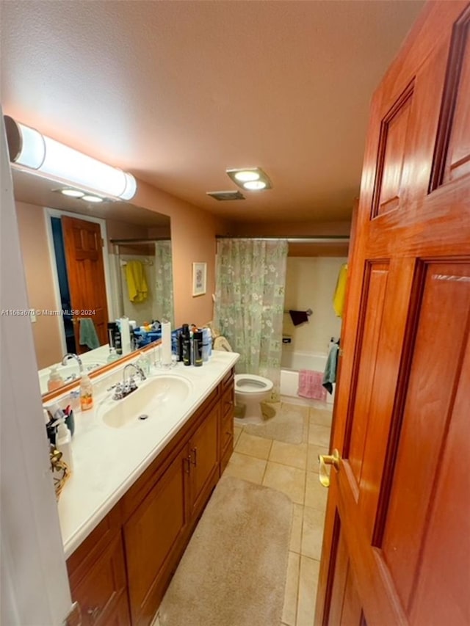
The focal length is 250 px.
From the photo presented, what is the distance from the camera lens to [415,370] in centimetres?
45

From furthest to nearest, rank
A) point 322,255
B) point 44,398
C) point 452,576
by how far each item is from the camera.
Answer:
1. point 322,255
2. point 44,398
3. point 452,576

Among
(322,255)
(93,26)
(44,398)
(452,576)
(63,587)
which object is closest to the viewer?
(452,576)

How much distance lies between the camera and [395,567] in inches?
18.5

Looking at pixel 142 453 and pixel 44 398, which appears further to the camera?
pixel 44 398

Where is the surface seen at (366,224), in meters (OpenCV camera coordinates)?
(0.37, -0.25, 0.72)

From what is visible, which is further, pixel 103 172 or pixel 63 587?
pixel 103 172

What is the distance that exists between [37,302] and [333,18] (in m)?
1.42

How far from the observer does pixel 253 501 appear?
1756mm

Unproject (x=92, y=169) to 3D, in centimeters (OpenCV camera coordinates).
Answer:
(-72, -73, 128)

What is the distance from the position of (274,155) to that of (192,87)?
1.97 ft

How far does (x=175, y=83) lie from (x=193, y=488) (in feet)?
6.09

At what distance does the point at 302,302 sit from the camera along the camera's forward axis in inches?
141

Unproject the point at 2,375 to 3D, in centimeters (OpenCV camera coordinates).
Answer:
(-30, 8, 33)

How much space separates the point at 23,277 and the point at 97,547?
0.91 m

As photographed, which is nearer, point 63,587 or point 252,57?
point 63,587

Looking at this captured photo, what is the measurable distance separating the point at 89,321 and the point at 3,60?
108cm

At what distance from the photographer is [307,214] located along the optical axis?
2811 mm

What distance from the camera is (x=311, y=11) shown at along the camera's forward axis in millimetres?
564

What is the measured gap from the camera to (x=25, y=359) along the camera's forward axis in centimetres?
36

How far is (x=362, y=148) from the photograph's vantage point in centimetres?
120

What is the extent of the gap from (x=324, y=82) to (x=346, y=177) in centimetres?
95

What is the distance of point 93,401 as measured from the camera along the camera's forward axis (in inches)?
52.5
